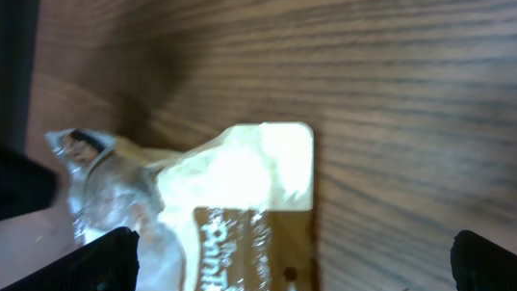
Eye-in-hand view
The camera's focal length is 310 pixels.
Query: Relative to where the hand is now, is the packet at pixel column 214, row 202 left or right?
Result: left
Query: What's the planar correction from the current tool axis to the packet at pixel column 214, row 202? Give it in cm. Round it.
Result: left by 5 / down by 4
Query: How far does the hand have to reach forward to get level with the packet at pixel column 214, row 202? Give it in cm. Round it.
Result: 7
